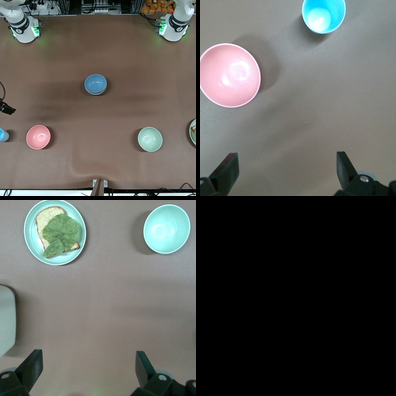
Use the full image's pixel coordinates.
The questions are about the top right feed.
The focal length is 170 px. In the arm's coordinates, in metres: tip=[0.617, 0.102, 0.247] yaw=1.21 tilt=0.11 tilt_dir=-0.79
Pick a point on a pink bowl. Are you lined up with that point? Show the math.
Pink bowl: at (229, 74)
Spot straight below the gripper: (298, 96)
Error right in the image ≈ -0.162 m
Error up in the image ≈ 0.054 m
Image right, in the arm's axes = (cos(yaw), sin(yaw)) = (cos(1.21), sin(1.21)) = (0.353, 0.936)
Image up, in the arm's axes = (-sin(yaw), cos(yaw)) = (-0.936, 0.353)
Move = error right × image right + error up × image up = -0.162 × (0.353, 0.936) + 0.054 × (-0.936, 0.353) = (-0.108, -0.133) m
Target = tip + move = (0.617, 0.102) + (-0.108, -0.133) = (0.509, -0.031) m
Length of the move = √((-0.108)² + (-0.133)²) = 0.171 m
Lined up (within 0.02 m)? 0.171 ≥ 0.02, so no
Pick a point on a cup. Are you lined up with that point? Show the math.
Cup: at (323, 11)
Spot straight below the gripper: (298, 96)
Error right in the image ≈ 0.057 m
Error up in the image ≈ 0.189 m
Image right, in the arm's axes = (cos(yaw), sin(yaw)) = (cos(1.21), sin(1.21)) = (0.353, 0.936)
Image up, in the arm's axes = (-sin(yaw), cos(yaw)) = (-0.936, 0.353)
Move = error right × image right + error up × image up = 0.057 × (0.353, 0.936) + 0.189 × (-0.936, 0.353) = (-0.157, 0.120) m
Target = tip + move = (0.617, 0.102) + (-0.157, 0.120) = (0.460, 0.222) m
Length of the move = √((-0.157)² + 0.120²) = 0.198 m
Lined up (within 0.02 m)? 0.198 ≥ 0.02, so no
